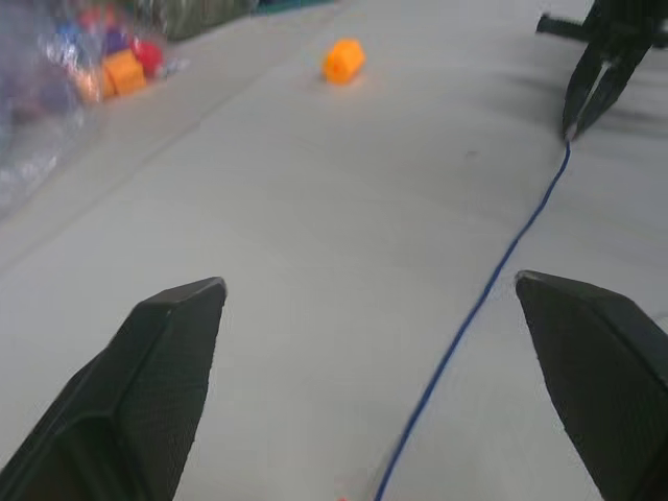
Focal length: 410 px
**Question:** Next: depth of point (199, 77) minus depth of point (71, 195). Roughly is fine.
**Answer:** From the camera, point (199, 77) is more distant than point (71, 195) by 0.12 metres.

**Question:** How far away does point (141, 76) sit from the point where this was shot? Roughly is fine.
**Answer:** Along the camera's viewing axis, point (141, 76) is 0.40 metres out.

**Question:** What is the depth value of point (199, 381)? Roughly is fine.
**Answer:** In this image, the depth of point (199, 381) is roughly 0.08 metres.

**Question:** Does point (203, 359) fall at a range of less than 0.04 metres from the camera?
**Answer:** no

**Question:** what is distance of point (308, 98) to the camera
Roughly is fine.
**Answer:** The picture puts point (308, 98) at a depth of 0.36 metres.

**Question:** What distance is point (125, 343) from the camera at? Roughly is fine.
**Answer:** Point (125, 343) lies at roughly 0.07 metres from the camera.

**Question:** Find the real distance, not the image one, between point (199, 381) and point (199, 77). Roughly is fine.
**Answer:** Between point (199, 381) and point (199, 77), the distance is 0.40 metres.

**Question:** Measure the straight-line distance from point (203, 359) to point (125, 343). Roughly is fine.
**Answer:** The Euclidean distance from point (203, 359) to point (125, 343) measures 0.02 metres.

